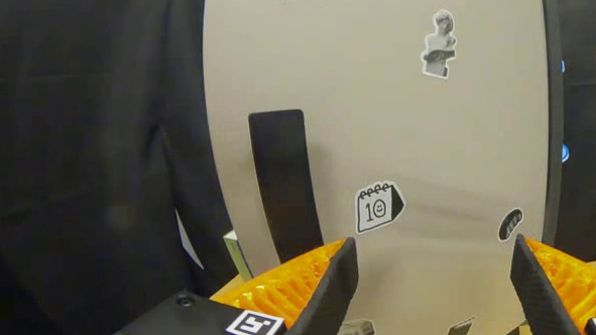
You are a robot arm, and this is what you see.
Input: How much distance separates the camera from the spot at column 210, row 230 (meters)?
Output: 1.022 m, roughly.
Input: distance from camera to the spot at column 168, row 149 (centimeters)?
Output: About 96.5 cm from the camera.
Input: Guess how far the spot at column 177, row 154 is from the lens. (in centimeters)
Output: It's roughly 97.2 cm from the lens.
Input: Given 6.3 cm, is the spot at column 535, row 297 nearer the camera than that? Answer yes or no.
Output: no
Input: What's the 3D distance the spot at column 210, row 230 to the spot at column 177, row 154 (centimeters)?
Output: About 27.2 cm apart.
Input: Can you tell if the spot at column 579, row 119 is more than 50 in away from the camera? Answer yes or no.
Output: no
